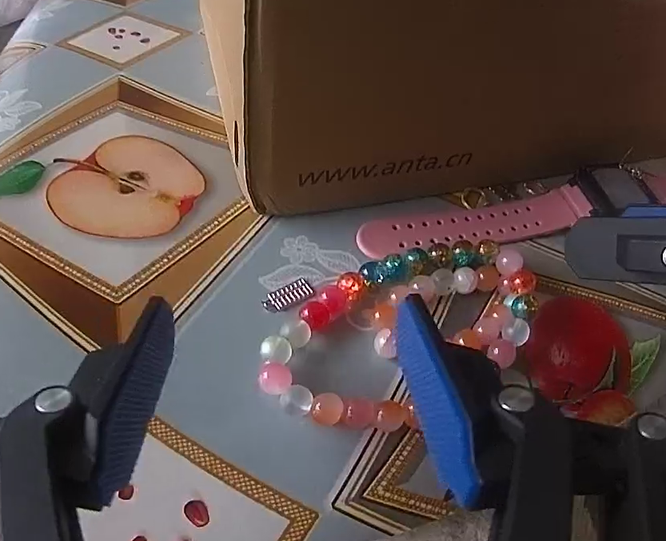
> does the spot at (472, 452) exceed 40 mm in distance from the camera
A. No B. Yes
B
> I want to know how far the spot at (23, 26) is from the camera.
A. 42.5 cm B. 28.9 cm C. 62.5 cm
B
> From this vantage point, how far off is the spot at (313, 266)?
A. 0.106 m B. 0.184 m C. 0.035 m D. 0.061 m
B
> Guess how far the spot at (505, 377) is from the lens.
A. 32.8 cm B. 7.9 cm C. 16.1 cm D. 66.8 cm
C
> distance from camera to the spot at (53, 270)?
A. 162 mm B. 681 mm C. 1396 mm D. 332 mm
A
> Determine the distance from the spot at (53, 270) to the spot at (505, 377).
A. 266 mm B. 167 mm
B
